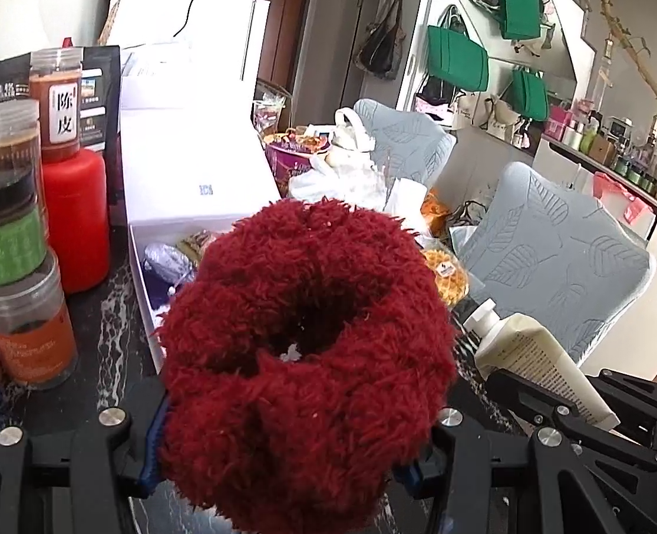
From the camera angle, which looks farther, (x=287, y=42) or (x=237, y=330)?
(x=287, y=42)

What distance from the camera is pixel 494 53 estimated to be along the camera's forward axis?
202.7cm

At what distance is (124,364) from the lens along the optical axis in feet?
0.98

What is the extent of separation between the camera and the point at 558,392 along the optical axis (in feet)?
0.50

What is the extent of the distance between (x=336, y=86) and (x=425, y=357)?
11.541 feet

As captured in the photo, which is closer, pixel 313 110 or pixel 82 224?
pixel 82 224

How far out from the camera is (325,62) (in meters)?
3.19

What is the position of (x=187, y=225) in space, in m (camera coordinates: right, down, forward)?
(-0.181, -0.053, 0.438)

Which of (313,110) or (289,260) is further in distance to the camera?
(313,110)

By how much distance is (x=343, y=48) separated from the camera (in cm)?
295.4

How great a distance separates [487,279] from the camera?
30.29 inches

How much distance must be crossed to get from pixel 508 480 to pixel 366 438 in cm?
4.3

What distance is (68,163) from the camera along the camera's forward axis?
285mm

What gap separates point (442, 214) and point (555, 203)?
1.55 m

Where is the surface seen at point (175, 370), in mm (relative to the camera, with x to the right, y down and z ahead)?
(-37, 26, 81)

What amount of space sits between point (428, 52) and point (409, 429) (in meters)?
2.22

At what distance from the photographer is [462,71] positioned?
1777 millimetres

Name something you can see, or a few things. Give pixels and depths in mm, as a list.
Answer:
- fluffy dark red scrunchie [307,372]: 75 mm
- red bottle [74,218]: 303 mm
